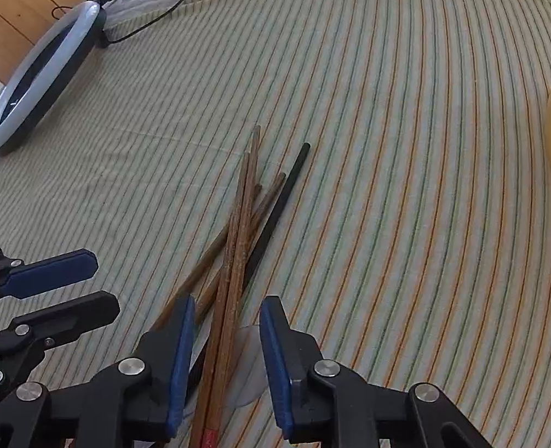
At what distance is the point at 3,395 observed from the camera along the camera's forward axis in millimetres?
83

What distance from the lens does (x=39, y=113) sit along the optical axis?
287 millimetres

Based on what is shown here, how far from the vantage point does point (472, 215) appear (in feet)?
0.505

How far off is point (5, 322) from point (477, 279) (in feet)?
1.194

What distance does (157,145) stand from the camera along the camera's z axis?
23.9 centimetres

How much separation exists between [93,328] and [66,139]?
23.9cm

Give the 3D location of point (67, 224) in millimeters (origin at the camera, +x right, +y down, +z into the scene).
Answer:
(-172, 1, 242)

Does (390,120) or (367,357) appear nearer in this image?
(367,357)

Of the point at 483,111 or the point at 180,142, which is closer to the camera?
the point at 483,111

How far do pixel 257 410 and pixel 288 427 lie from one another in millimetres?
97

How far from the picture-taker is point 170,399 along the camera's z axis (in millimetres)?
69

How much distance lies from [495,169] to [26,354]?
247 mm

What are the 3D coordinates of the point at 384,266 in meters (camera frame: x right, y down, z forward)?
(0.055, 0.021, 0.161)

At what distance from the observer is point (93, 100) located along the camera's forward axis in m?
0.298

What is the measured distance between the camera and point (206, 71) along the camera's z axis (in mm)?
253

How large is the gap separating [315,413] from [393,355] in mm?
88

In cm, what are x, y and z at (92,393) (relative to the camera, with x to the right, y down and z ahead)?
(-4.0, 3.9, 6.1)

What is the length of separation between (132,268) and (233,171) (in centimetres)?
9.2

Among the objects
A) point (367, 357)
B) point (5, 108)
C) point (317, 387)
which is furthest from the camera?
point (5, 108)

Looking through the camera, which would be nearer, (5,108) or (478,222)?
(478,222)

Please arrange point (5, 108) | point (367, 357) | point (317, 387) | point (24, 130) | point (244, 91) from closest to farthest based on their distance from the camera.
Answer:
1. point (317, 387)
2. point (367, 357)
3. point (244, 91)
4. point (24, 130)
5. point (5, 108)

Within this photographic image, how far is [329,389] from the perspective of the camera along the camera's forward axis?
74mm

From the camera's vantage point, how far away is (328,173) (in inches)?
7.41
